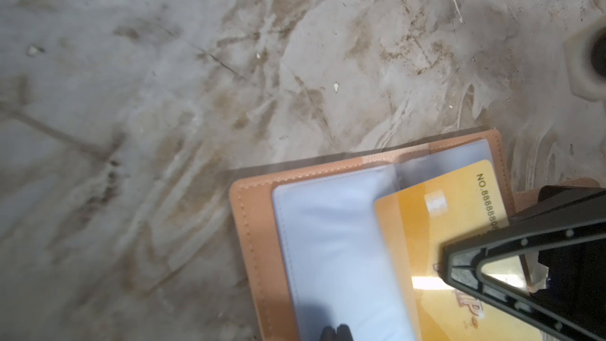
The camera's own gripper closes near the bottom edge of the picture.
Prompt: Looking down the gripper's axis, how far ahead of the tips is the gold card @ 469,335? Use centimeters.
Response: 1.3 centimeters.

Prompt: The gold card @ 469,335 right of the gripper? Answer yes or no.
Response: Yes.

